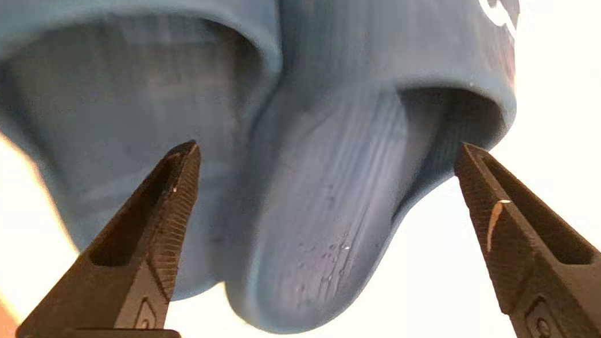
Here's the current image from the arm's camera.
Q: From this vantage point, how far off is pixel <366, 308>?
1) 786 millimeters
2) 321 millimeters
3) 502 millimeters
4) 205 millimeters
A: 2
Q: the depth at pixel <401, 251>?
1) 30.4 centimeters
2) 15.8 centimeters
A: 1
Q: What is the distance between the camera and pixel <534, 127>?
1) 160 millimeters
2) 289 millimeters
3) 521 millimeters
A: 2
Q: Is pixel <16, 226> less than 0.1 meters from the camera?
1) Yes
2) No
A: 2
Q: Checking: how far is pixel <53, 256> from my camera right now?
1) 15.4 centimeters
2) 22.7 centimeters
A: 2
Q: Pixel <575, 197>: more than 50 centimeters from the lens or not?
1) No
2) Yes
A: 1
